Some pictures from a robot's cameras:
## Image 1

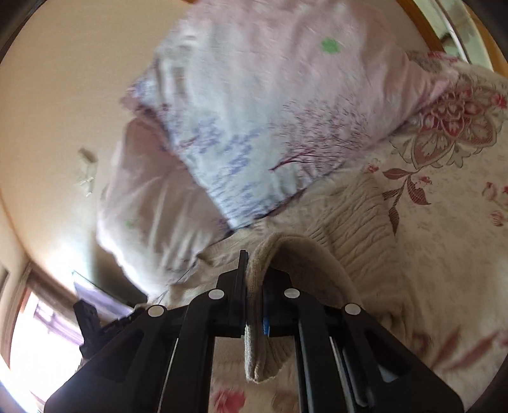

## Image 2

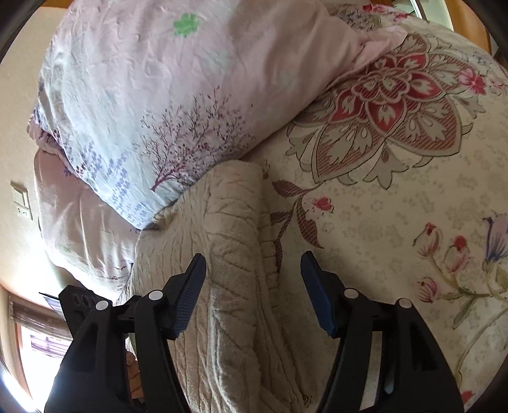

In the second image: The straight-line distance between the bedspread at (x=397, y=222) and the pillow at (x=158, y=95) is 20 centimetres.
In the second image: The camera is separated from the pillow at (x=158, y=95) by 13 centimetres.
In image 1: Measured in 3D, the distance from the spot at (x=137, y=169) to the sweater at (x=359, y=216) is 40 centimetres.
